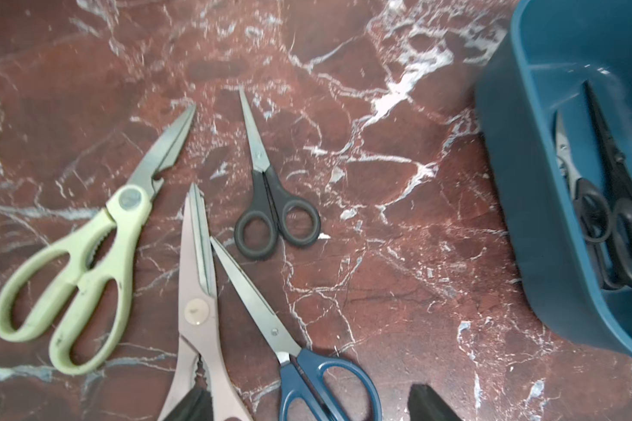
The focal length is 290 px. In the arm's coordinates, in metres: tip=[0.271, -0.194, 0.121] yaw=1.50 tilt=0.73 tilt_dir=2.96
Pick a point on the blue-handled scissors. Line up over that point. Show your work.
Blue-handled scissors: at (328, 413)
Where the gripper would land: (295, 353)
Gap right in the picture ≈ 0.023 m
Gap up in the picture ≈ -0.035 m
Picture right, in the arm's axes = (cos(yaw), sin(yaw)) = (cos(1.50), sin(1.50)) = (0.071, 0.997)
Picture up, in the arm's axes = (-sin(yaw), cos(yaw)) = (-0.997, 0.071)
Move = gap right · picture right + gap up · picture up = 0.023 · (0.071, 0.997) + (-0.035) · (-0.997, 0.071) = (0.037, 0.020) m
New position = tip + move = (0.271, -0.194) + (0.037, 0.020) = (0.308, -0.174) m
Length of the move = √(0.037² + 0.020²) = 0.042 m
Already lined up (within 0.02 m)? 0.042 ≥ 0.02, so no
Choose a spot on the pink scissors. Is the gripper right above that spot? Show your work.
Pink scissors: at (199, 343)
Where the gripper would land: (295, 353)
Gap right in the picture ≈ -0.064 m
Gap up in the picture ≈ 0.007 m
Picture right, in the arm's axes = (cos(yaw), sin(yaw)) = (cos(1.50), sin(1.50)) = (0.071, 0.997)
Picture up, in the arm's axes = (-sin(yaw), cos(yaw)) = (-0.997, 0.071)
Move = gap right · picture right + gap up · picture up = -0.064 · (0.071, 0.997) + 0.007 · (-0.997, 0.071) = (-0.012, -0.063) m
New position = tip + move = (0.271, -0.194) + (-0.012, -0.063) = (0.259, -0.257) m
Length of the move = √((-0.012)² + (-0.063)²) = 0.064 m
Lined up (within 0.02 m)? 0.064 ≥ 0.02, so no
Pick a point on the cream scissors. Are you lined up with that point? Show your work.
Cream scissors: at (124, 213)
Where the gripper would land: (295, 353)
Gap right in the picture ≈ -0.123 m
Gap up in the picture ≈ 0.090 m
Picture right, in the arm's axes = (cos(yaw), sin(yaw)) = (cos(1.50), sin(1.50)) = (0.071, 0.997)
Picture up, in the arm's axes = (-sin(yaw), cos(yaw)) = (-0.997, 0.071)
Move = gap right · picture right + gap up · picture up = -0.123 · (0.071, 0.997) + 0.090 · (-0.997, 0.071) = (-0.098, -0.116) m
New position = tip + move = (0.271, -0.194) + (-0.098, -0.116) = (0.173, -0.310) m
Length of the move = √((-0.098)² + (-0.116)²) = 0.152 m
Lined up (within 0.02 m)? 0.152 ≥ 0.02, so no
